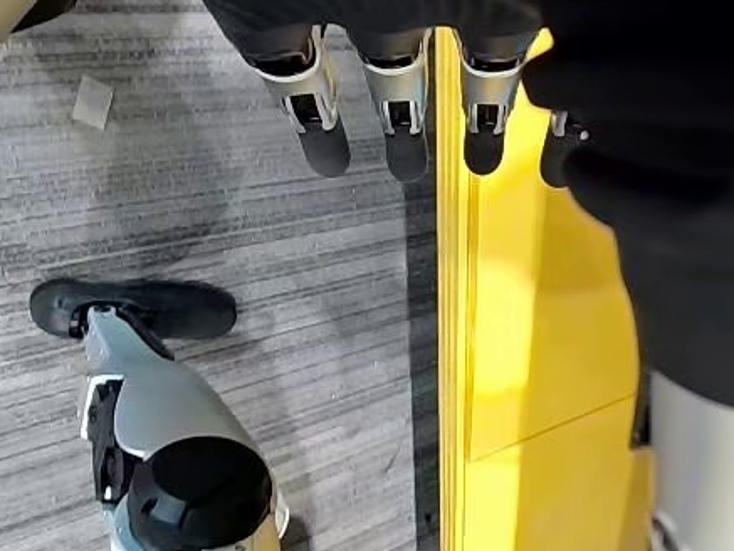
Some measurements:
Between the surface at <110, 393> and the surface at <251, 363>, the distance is 28.7 centimeters.
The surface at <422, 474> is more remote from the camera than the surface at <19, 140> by 31.8 centimeters.
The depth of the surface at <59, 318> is 58.9 centimeters.
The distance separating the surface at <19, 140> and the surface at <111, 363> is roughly 26.0 centimeters.
